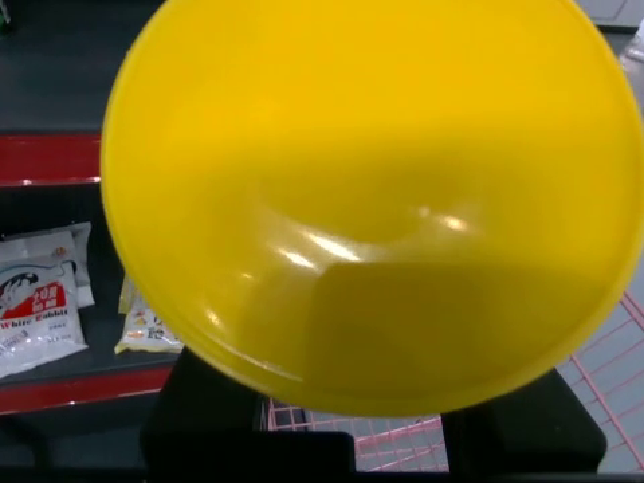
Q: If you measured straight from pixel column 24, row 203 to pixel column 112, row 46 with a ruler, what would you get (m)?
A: About 0.414 m apart.
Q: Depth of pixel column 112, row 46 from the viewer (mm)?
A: Pixel column 112, row 46 sits about 437 mm away.
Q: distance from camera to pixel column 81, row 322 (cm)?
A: Close to 65.3 cm.
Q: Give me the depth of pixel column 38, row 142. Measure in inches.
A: Approximately 12.6 in.
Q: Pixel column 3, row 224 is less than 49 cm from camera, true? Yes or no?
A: No
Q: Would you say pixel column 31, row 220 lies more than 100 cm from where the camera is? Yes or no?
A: No
